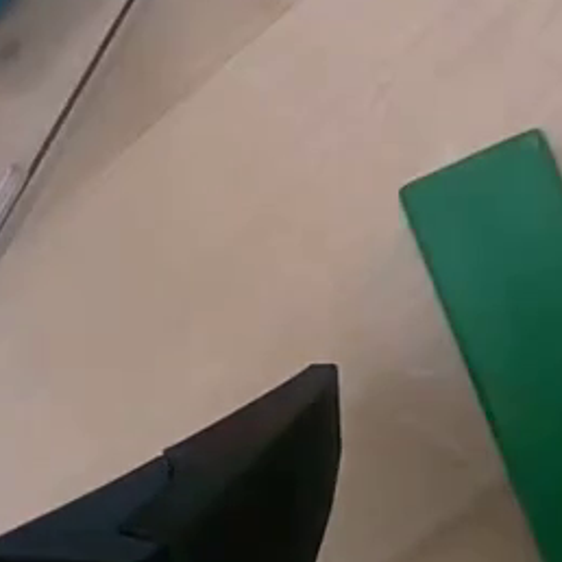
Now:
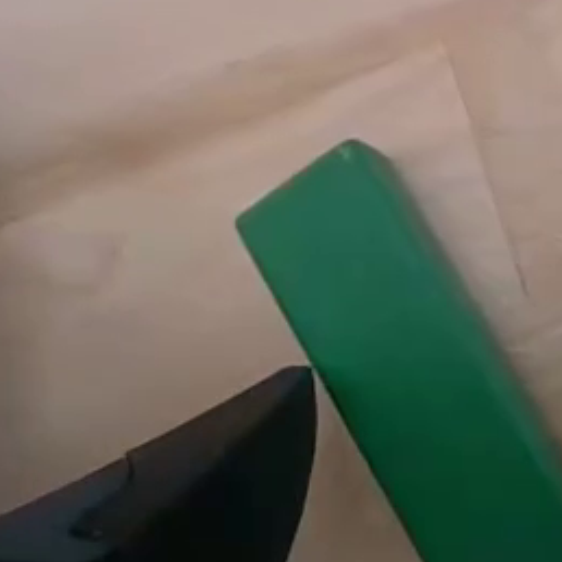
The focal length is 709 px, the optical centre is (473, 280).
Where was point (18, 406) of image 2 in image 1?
out of view
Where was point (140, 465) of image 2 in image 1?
on the gripper
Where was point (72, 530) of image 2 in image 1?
on the gripper
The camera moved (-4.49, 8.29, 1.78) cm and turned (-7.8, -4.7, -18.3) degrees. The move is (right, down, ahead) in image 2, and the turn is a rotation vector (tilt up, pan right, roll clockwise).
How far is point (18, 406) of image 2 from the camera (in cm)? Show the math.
In image 1: out of view, so can't triangulate
Depth ≈ 14.0 cm
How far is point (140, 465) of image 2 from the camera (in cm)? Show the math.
In image 1: it moves with the camera, so can't triangulate
Depth ≈ 7.2 cm
